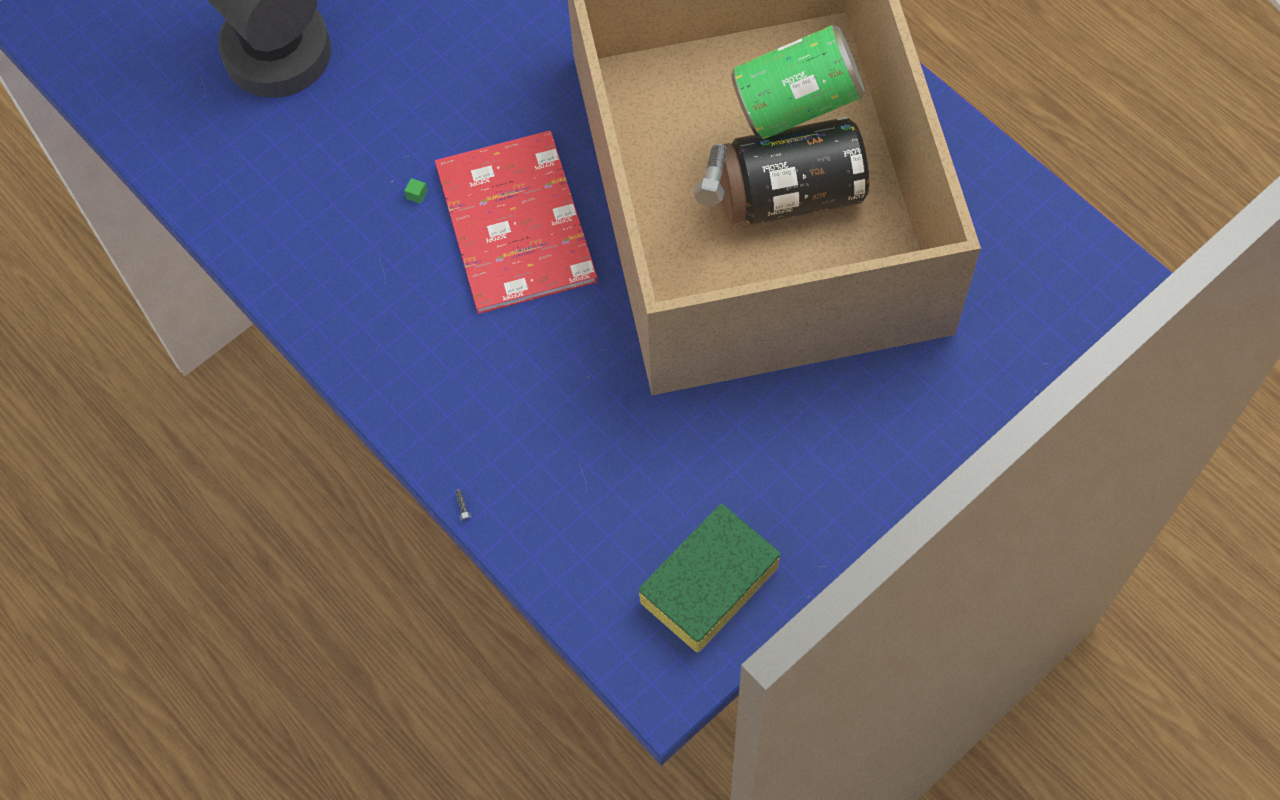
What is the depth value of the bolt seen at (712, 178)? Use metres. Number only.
1.68
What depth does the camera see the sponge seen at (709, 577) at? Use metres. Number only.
1.59
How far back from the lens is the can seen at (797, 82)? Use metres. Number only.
1.66
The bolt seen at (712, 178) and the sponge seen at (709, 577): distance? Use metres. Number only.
0.38
